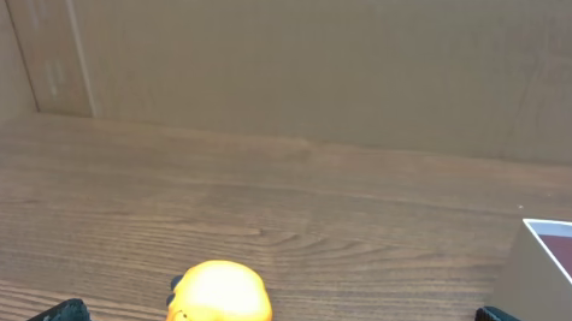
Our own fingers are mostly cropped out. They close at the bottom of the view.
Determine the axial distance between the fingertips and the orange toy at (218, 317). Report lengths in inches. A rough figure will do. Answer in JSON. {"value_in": 4}
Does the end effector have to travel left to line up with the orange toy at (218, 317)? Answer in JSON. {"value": true}
